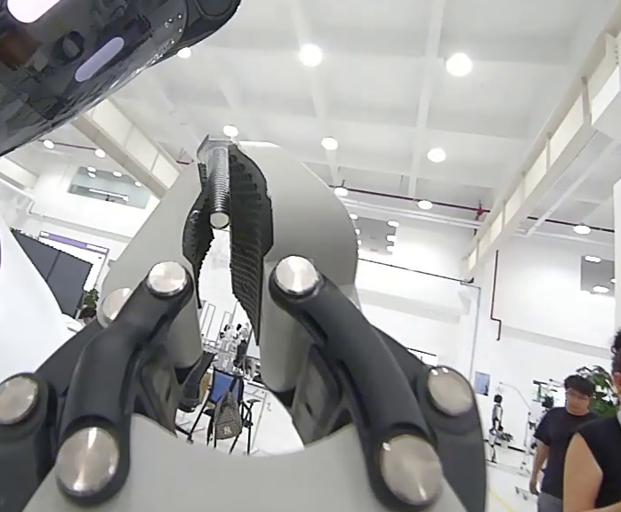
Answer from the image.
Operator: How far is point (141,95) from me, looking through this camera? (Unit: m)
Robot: Approx. 5.531 meters
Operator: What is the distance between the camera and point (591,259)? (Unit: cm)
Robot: Approx. 692.0 centimeters
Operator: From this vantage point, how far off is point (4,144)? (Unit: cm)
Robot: Approx. 22.7 centimeters
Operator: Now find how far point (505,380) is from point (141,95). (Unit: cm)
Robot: Approx. 685.3 centimeters
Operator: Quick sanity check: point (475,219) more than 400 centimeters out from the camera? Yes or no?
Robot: Yes
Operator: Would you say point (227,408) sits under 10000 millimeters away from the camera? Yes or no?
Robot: Yes
